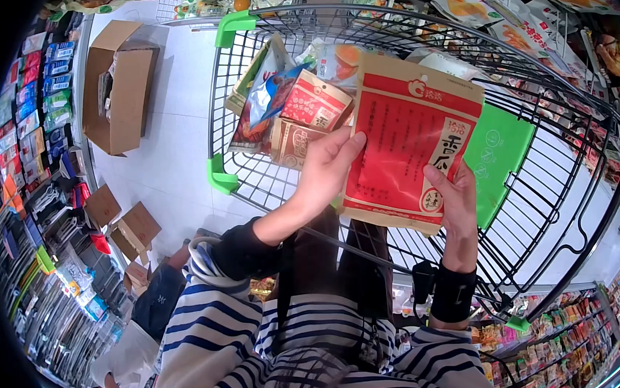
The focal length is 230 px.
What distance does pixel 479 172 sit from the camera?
1.303 feet

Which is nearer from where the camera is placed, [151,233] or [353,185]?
[353,185]

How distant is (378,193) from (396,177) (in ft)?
0.093

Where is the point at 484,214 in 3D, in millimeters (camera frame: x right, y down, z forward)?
(377, 45, 386)

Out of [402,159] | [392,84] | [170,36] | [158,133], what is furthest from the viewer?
[158,133]

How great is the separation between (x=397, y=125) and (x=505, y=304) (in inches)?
17.56

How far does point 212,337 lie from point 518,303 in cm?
235.6

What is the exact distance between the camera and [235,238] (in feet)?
0.935

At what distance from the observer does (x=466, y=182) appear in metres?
0.226

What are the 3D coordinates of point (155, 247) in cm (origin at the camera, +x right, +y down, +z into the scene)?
(-143.3, 47.6, 169.2)

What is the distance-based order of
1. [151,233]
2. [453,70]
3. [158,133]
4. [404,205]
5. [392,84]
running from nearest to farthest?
[392,84] < [404,205] < [453,70] < [158,133] < [151,233]

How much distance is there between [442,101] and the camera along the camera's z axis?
0.652 feet

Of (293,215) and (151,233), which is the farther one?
(151,233)

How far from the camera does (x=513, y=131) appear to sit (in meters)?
0.308

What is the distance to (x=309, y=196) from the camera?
242 mm

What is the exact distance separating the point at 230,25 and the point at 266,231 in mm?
345

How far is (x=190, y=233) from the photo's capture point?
1541mm

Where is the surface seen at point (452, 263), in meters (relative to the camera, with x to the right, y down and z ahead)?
(0.194, 0.096, 0.258)

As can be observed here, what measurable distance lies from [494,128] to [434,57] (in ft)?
0.664

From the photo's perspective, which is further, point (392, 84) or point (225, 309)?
point (225, 309)

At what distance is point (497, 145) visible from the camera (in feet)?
1.149

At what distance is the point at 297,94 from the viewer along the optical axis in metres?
0.496

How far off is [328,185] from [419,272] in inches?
7.33
